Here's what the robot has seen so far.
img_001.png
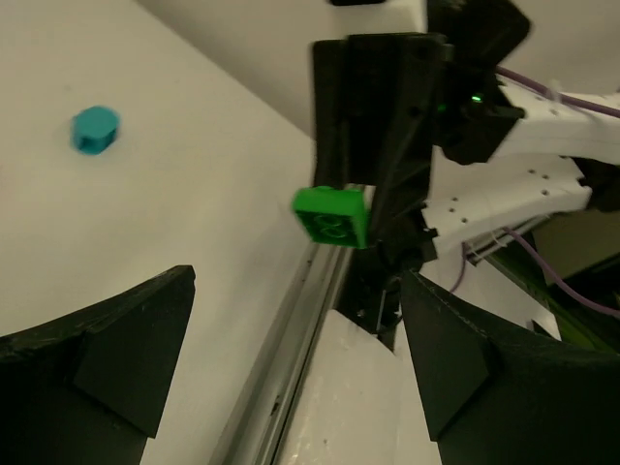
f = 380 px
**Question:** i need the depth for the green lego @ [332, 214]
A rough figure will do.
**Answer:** around 7 in

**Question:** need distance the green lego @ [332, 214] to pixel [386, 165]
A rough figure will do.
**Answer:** around 2 in

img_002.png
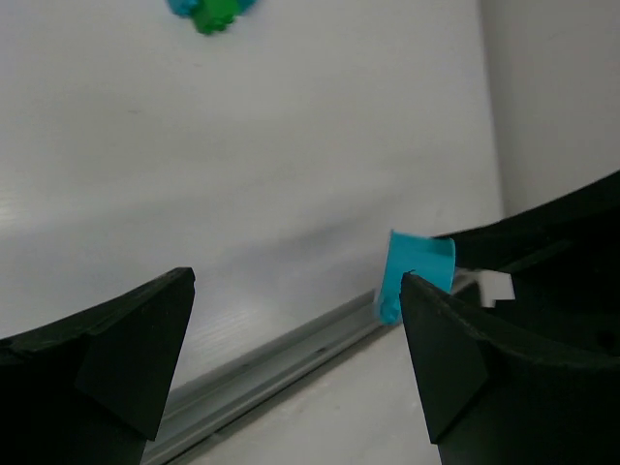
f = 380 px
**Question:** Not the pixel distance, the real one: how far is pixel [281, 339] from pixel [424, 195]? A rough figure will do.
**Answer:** around 13 in

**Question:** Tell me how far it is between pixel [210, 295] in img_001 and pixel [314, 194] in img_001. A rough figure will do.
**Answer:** around 12 in

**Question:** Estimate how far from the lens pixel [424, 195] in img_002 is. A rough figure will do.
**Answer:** around 23 in

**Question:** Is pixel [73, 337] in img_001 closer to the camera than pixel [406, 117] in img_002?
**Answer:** yes

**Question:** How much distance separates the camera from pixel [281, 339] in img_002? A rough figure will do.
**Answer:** around 16 in

